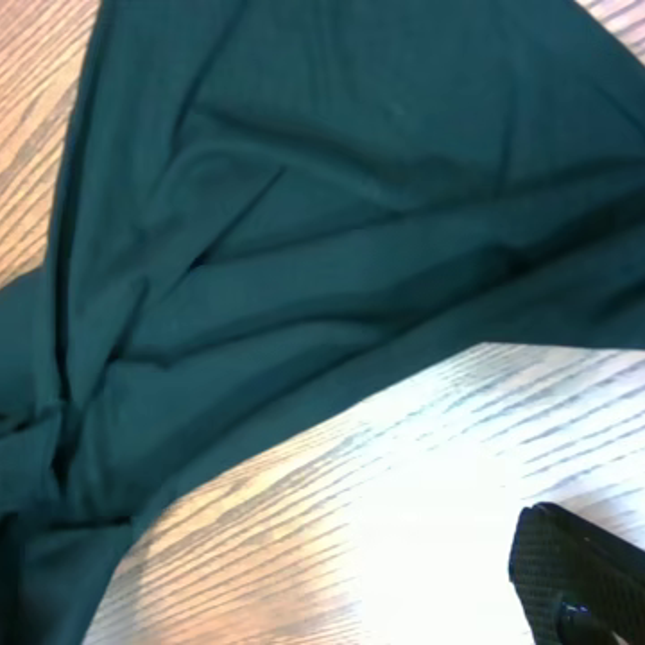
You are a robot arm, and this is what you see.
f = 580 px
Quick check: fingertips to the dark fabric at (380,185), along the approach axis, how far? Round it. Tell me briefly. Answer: Approx. 24 cm.
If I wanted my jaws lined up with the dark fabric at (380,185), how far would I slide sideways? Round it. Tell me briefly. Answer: Just about 7 cm right.
